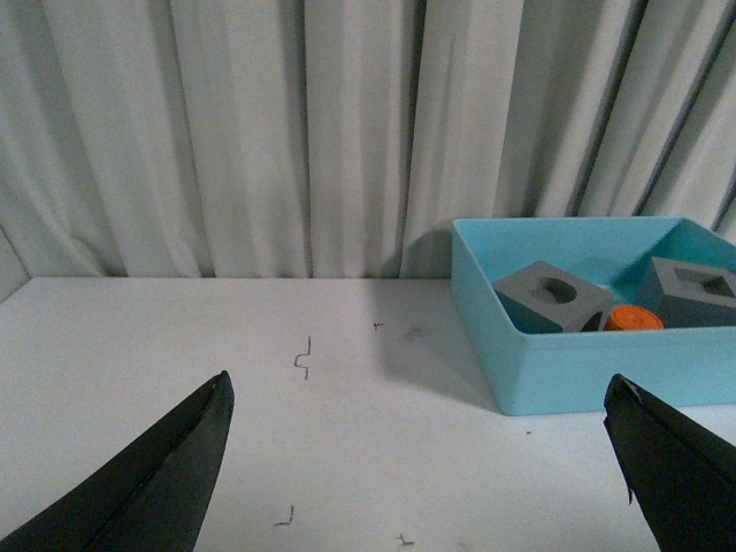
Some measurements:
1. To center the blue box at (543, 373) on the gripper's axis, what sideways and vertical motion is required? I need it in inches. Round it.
6 inches right and 8 inches down
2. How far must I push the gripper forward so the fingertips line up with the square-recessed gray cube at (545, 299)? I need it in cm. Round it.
Around 32 centimetres
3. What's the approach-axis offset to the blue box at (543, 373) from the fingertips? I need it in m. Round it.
Around 0.23 metres
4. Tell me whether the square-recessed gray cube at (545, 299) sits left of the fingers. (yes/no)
No
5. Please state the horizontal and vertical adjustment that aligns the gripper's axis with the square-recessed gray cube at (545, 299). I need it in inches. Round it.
7 inches right and 7 inches down
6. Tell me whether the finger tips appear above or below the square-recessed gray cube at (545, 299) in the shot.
Below
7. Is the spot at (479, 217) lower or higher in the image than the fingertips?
Higher
